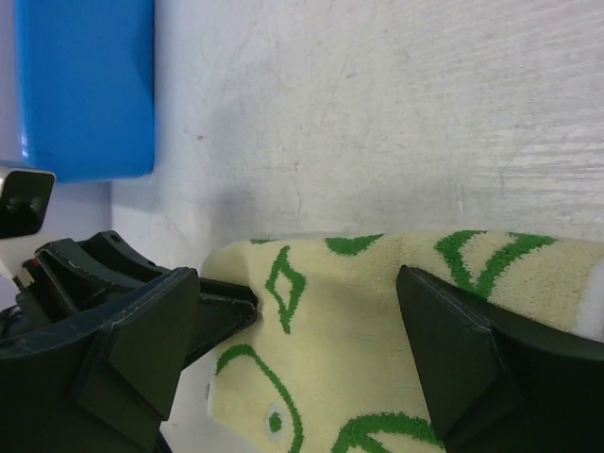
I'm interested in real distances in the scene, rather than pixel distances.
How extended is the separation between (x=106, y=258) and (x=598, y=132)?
0.261 meters

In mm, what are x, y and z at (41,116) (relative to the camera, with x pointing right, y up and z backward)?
(-243, 102, -346)

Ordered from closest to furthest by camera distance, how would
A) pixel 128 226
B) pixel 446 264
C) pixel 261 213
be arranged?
pixel 446 264 < pixel 261 213 < pixel 128 226

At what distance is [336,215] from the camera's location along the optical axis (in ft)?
0.630

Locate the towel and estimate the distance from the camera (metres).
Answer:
(377, 321), 0.161 metres

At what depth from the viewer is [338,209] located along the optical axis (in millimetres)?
191

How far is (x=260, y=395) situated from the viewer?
226 millimetres

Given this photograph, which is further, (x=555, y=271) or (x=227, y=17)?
(x=227, y=17)

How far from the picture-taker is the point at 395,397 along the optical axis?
0.152 meters

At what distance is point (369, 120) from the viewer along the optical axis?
0.173m

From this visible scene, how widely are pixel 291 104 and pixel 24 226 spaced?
18.0cm

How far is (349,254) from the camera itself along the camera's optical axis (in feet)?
0.552

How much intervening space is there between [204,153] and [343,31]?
0.179 metres

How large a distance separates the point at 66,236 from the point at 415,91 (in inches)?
26.24

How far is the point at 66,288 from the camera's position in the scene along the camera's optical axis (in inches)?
7.97

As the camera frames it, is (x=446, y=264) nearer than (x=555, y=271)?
No

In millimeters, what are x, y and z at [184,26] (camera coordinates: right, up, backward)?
(-113, 194, -359)

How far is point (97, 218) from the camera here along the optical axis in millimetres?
659
